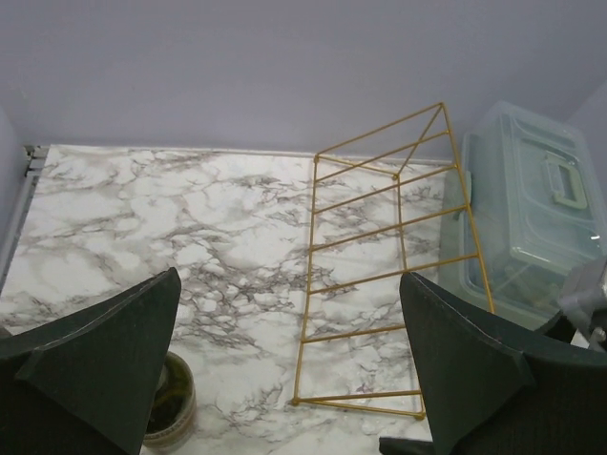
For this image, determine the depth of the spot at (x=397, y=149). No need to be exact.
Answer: 85 centimetres from the camera.
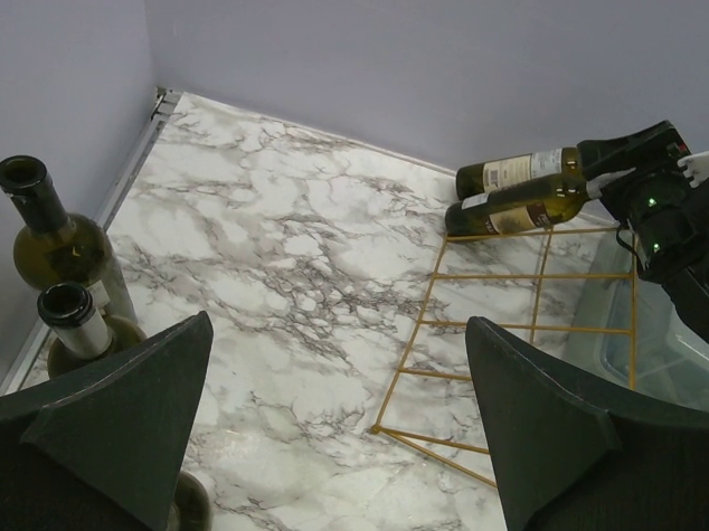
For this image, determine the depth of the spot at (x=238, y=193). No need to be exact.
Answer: 69 centimetres from the camera.
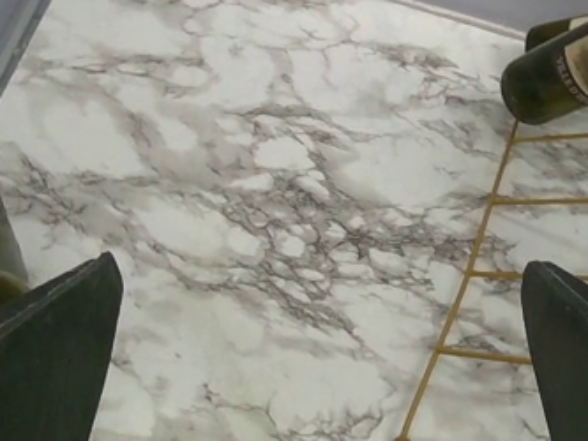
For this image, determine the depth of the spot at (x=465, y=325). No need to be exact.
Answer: 63 centimetres from the camera.
